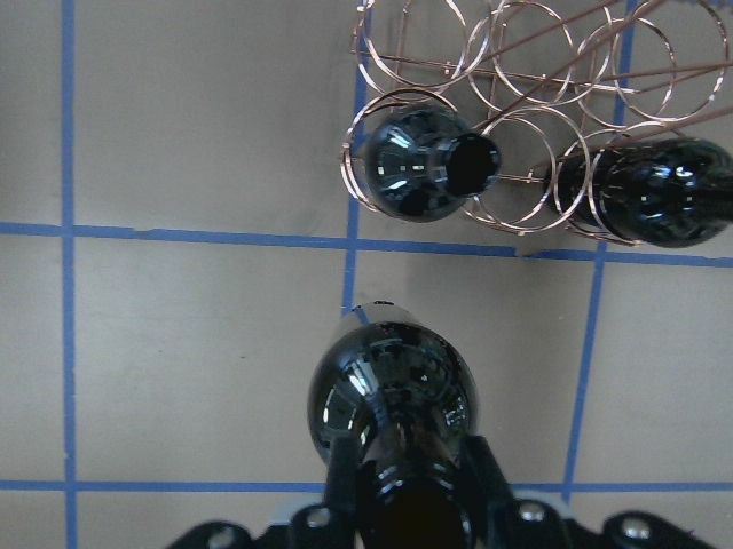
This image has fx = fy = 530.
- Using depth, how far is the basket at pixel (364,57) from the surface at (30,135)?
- The distance from the basket at pixel (364,57) to the surface at (30,135) is 28.8 centimetres.
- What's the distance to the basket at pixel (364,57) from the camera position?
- In this image, the depth of the basket at pixel (364,57) is roughly 45.4 centimetres.
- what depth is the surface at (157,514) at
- Relative to the camera, the surface at (157,514) sits at a depth of 50.3 centimetres.
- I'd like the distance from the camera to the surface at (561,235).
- The camera's distance to the surface at (561,235) comes out to 49.8 centimetres.
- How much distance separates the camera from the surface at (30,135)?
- Relative to the camera, the surface at (30,135) sits at a depth of 44.0 centimetres.
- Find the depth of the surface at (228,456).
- The surface at (228,456) lies at roughly 50.1 centimetres from the camera.
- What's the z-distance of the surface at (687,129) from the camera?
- The surface at (687,129) appears at a camera distance of 49.7 centimetres.
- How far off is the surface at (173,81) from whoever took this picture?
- From the viewpoint of this photo, the surface at (173,81) is 44.5 centimetres away.
